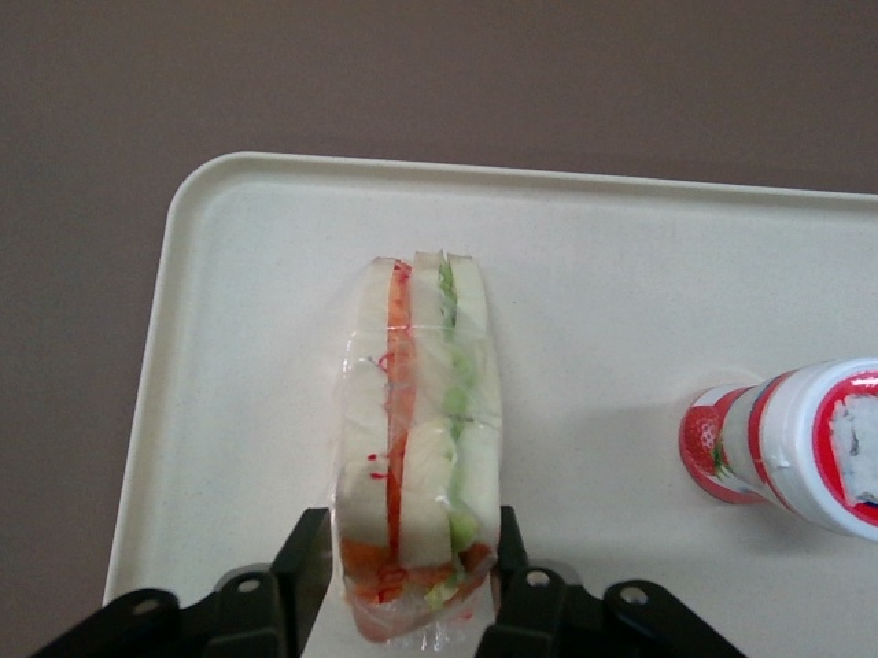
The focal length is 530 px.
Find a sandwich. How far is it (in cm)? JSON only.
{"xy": [419, 454], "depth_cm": 13.5}
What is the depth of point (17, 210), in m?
0.248
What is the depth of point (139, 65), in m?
0.264
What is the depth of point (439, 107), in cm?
26.5
